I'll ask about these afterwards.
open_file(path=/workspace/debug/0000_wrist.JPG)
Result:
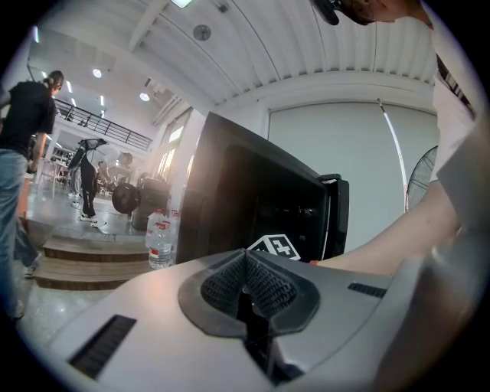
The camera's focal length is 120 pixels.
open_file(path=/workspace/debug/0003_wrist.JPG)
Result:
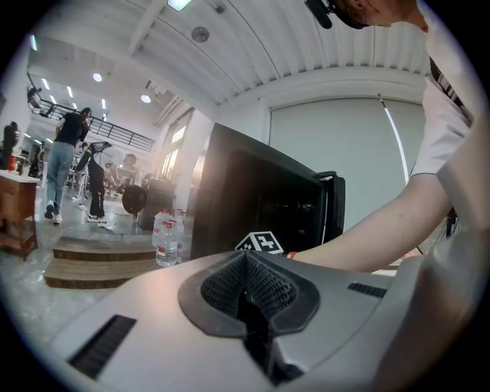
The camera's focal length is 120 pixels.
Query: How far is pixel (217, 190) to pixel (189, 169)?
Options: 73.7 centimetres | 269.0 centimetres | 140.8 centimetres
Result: 269.0 centimetres
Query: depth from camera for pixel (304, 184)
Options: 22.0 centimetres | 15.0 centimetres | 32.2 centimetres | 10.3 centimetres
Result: 32.2 centimetres
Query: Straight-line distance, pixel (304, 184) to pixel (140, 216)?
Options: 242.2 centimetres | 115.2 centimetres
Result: 242.2 centimetres
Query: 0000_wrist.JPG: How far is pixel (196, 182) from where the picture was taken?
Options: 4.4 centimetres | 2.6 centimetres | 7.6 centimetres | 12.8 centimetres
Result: 12.8 centimetres
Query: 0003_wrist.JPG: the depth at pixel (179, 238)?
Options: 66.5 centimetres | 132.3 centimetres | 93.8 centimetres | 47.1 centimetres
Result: 132.3 centimetres
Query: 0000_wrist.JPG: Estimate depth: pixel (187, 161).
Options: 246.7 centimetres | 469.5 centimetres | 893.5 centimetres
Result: 246.7 centimetres
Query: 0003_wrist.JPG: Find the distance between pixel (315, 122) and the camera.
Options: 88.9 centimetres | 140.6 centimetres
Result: 140.6 centimetres
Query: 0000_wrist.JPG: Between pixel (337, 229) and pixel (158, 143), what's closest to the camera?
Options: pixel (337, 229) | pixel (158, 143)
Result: pixel (337, 229)
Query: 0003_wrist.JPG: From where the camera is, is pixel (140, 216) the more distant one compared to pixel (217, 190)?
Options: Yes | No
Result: Yes
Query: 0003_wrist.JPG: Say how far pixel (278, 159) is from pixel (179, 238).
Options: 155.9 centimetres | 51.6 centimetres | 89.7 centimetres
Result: 155.9 centimetres
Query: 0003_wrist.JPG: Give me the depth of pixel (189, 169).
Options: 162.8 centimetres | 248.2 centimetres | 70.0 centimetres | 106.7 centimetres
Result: 248.2 centimetres
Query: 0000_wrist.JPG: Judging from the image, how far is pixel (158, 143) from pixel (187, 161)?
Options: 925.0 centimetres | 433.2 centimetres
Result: 433.2 centimetres
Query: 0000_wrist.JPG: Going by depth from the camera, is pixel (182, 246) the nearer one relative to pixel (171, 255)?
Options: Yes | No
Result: Yes
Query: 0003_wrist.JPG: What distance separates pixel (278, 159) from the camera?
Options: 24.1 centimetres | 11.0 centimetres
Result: 24.1 centimetres
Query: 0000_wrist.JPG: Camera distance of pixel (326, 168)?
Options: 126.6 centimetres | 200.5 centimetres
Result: 126.6 centimetres
